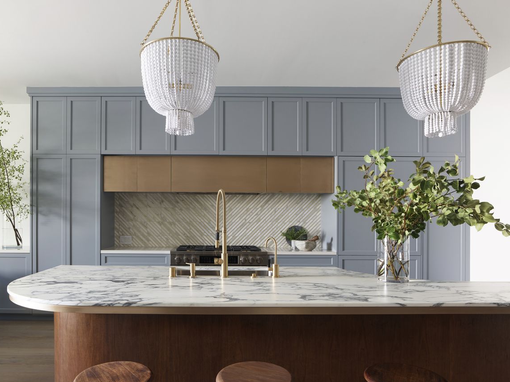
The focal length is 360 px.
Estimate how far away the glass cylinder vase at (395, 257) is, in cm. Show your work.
Edge pixels: (387, 237), (388, 282)
Real span ≈ 23.0 cm
Span in the image = sqrt((388 - 387)^2 + (282 - 237)^2) = 45 px
Depth = focal length * real span / span in the image = 360 * 23.0 / 45 = 184.0 cm
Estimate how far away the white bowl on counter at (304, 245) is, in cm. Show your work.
Edge pixels: (291, 245), (316, 245)
Real span ≈ 29.4 cm
Span in the image = 316 - 291 = 25 px
Depth = focal length * real span / span in the image = 360 * 29.4 / 25 = 423.4 cm
